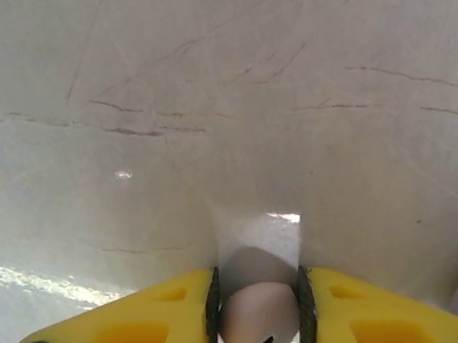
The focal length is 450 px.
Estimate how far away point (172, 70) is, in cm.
7.5
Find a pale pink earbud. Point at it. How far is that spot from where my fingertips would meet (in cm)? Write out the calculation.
Where the fingertips would meet: pixel (258, 292), depth ≈ 9.3 cm
Pale pink earbud: pixel (260, 317), depth ≈ 8.6 cm
Ahead = object depth − fingertip depth = 8.6 − 9.3 = -0.7 cm
Right of the fingertips ≈ 0.0 cm
Down from the fingertips ≈ 0.2 cm
Straight-line distance = √(ahead² + right² + down²) = √((-0.7)² + 0.0² + 0.2²) = 0.7 cm
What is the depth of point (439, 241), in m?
0.085
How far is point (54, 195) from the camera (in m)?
0.086
